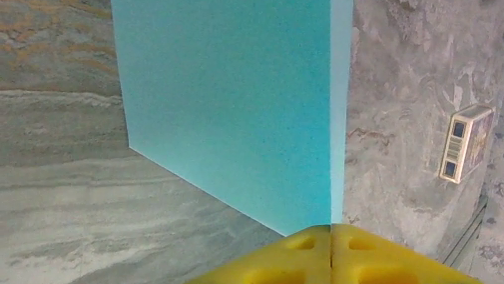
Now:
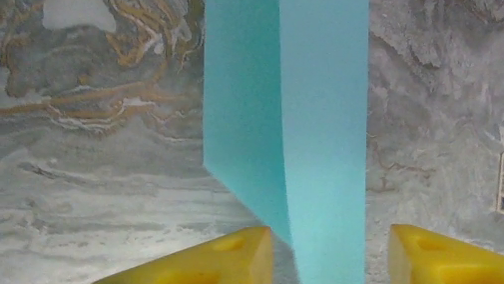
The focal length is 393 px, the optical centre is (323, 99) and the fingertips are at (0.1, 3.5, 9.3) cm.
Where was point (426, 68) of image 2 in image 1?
[403, 8]
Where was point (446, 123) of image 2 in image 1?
[412, 79]
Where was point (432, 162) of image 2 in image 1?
[393, 126]
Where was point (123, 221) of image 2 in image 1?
out of view
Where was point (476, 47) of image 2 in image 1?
out of view
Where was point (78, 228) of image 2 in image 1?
out of view
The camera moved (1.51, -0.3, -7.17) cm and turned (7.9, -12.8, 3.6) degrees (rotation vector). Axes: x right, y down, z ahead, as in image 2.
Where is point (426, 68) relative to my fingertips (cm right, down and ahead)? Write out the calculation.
Match in image 1: (403, 8)
Lens distortion: small
With the camera's turn undone = (403, 8) rotated by (-7.9, 12.8, -3.6) degrees = (493, 51)
Shift in x = 493 − 426 = 67 px
Pixels from centre = 493 − 323 = 170 px
Depth = (focal length × move right − pixels from centre × move ahead) ÷ shift = (393 × 1.51 − 170 × (-7.17)) ÷ 67 = (593.43 − (-1218.9)) ÷ 67 = 1812.33 ÷ 67 = 27.0 cm
Right of the camera = (x − centre x) × depth ÷ focal length = (426 − 323) × 27.0 ÷ 393 = 7.1 cm
Down from the camera = (y − centre y) × depth ÷ focal length = (68 − 99) × 27.0 ÷ 393 = -2.1 cm
Offset = (right, down, depth) − fingertips = (7.1, -2.1, 27.0) − (0.1, 3.5, 9.3) = (7.0, -5.6, 17.7) cm
Between the fingers? no
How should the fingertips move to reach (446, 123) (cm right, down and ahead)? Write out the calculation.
Match in image 1: (412, 79)
Lens distortion: small
With the camera's turn undone = (412, 79) rotated by (-7.9, 12.8, -3.6) degrees = (511, 125)
Shift in x = 511 − 446 = 65 px
Pixels from centre = 511 − 323 = 188 px
Depth = (focal length × move right − pixels from centre × move ahead) ÷ shift = (393 × 1.51 − 188 × (-7.17)) ÷ 65 = (593.43 − (-1347.96)) ÷ 65 = 1941.39 ÷ 65 = 29.9 cm
Right of the camera = (x − centre x) × depth ÷ focal length = (446 − 323) × 29.9 ÷ 393 = 9.4 cm
Down from the camera = (y − centre y) × depth ÷ focal length = (123 − 99) × 29.9 ÷ 393 = 1.8 cm
Offset = (right, down, depth) − fingertips = (9.4, 1.8, 29.9) − (0.1, 3.5, 9.3) = (9.3, -1.7, 20.6) cm
Between the fingers? no
